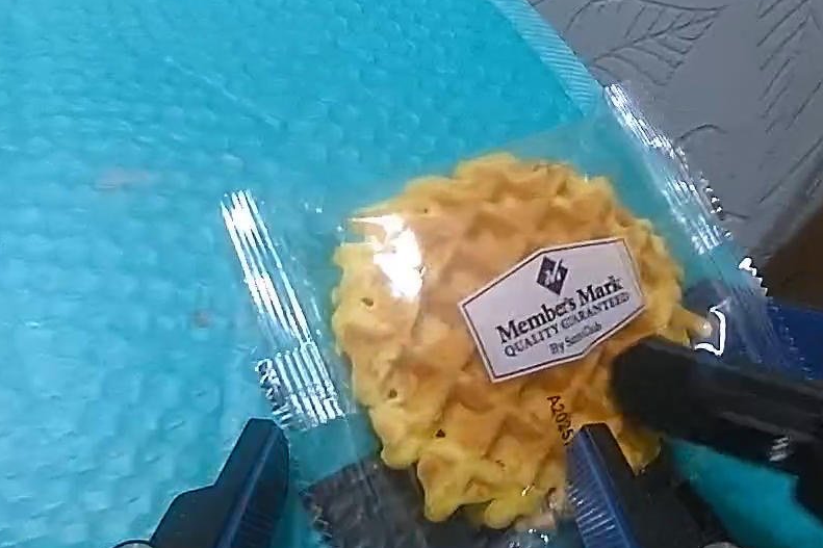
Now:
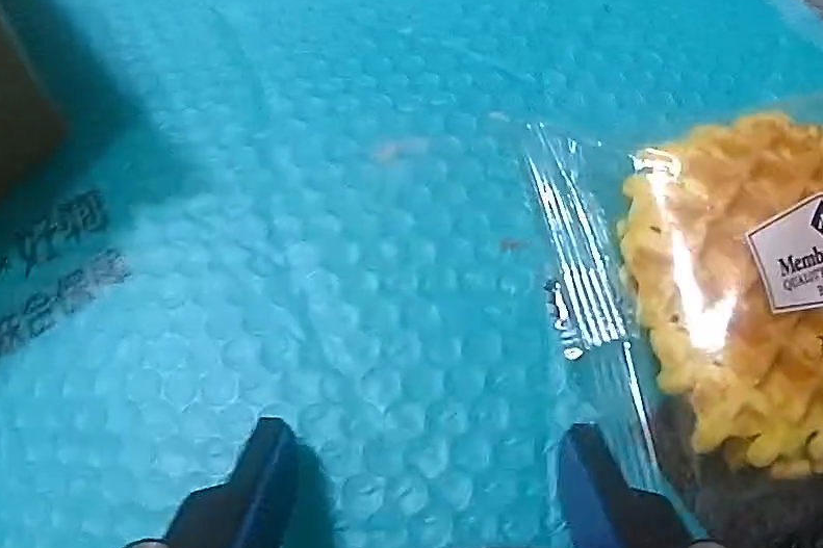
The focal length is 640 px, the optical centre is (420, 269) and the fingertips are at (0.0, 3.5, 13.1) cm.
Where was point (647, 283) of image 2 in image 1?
[360, 360]
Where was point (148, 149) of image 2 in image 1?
out of view
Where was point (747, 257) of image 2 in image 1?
[464, 326]
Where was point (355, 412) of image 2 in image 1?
[32, 435]
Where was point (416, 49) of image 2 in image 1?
[172, 80]
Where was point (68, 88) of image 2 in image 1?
out of view
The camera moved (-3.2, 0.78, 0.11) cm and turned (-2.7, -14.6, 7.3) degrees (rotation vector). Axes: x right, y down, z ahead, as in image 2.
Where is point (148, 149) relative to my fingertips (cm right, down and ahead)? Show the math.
In image 1: out of view, so can't triangulate
Depth by eye ~ 16.3 cm
Right of the camera ~ -7.5 cm
Down from the camera ~ -3.3 cm
Offset = (right, down, depth) - fingertips = (-7.5, -3.3, 16.3) - (0.0, 3.5, 13.1) = (-7.5, -6.8, 3.2) cm
Between the fingers? no
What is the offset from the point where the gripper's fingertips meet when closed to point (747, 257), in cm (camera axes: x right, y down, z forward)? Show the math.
In image 1: (464, 326)
Lens distortion: too large to triangulate
Depth by eye ~ 11.4 cm
Right of the camera ~ 6.4 cm
Down from the camera ~ -0.2 cm
Offset = (right, down, depth) - fingertips = (6.4, -0.2, 11.4) - (0.0, 3.5, 13.1) = (6.4, -3.7, -1.7) cm
Between the fingers? no
